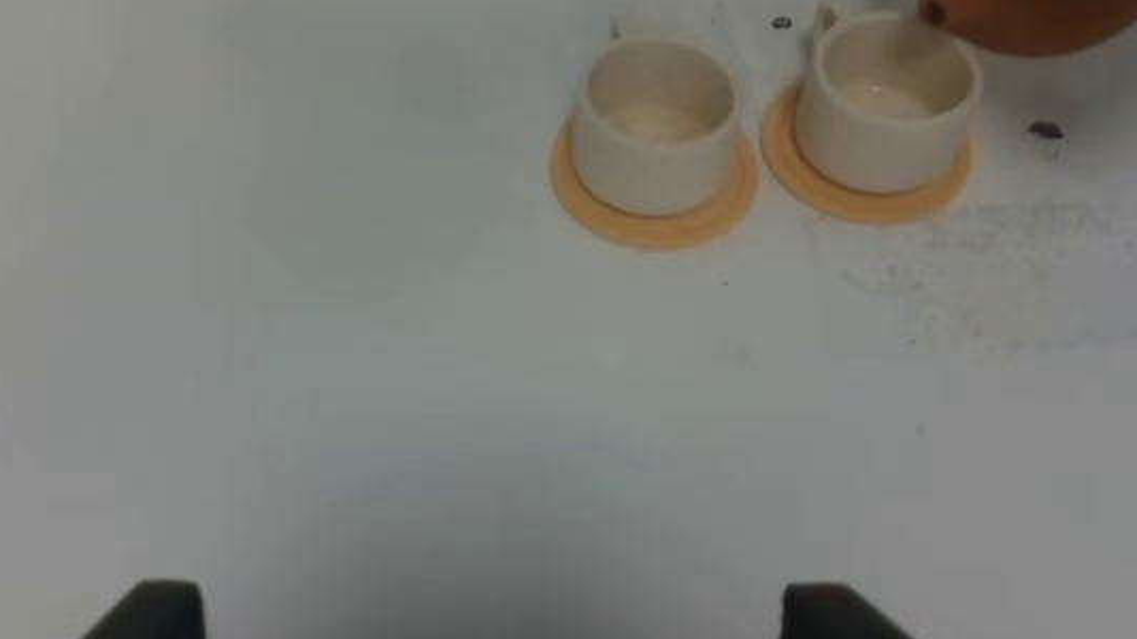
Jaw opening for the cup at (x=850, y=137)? Around 5.4 centimeters across.
